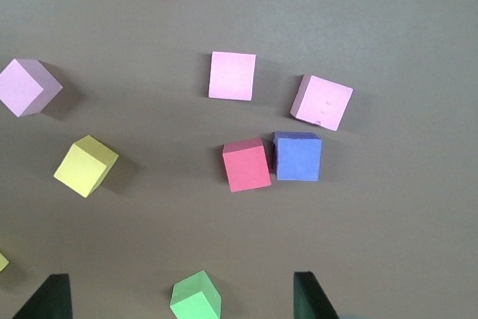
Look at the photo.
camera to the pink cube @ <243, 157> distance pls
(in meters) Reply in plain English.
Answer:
From the viewpoint of this photo, the pink cube @ <243, 157> is 0.538 m away.
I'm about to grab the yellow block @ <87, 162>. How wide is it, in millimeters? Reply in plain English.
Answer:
The true width of the yellow block @ <87, 162> is 64 mm.
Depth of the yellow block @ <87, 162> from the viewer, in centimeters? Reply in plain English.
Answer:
From where the picture was taken, the yellow block @ <87, 162> is about 55.5 cm away.
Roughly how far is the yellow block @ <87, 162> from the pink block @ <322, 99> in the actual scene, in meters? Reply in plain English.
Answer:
The distance separating the yellow block @ <87, 162> and the pink block @ <322, 99> is roughly 0.346 m.
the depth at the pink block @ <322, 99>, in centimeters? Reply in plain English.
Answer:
In camera coordinates, the pink block @ <322, 99> has a depth of 51.4 cm.
